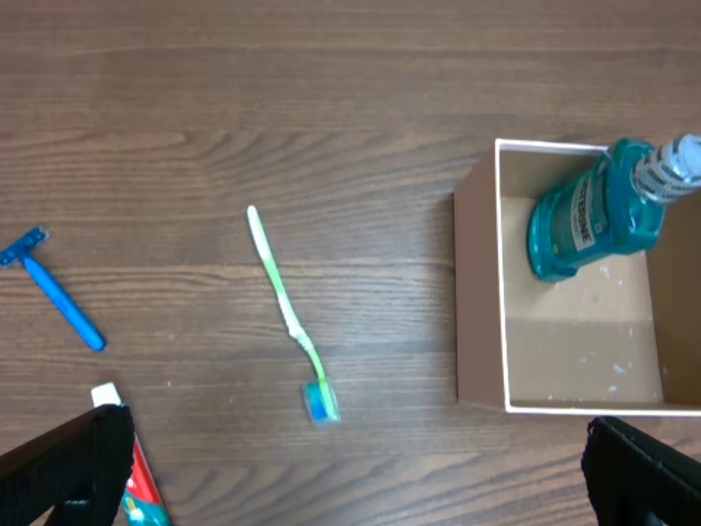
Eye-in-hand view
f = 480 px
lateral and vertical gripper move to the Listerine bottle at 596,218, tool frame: 15.9 cm to the right, 3.8 cm down.
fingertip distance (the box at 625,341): 39.9 cm.
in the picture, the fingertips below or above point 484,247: Below.
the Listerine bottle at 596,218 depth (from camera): 31.4 cm.
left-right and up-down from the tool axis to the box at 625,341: 23.7 cm to the right, 17.1 cm down.
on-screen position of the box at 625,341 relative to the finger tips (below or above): Above.
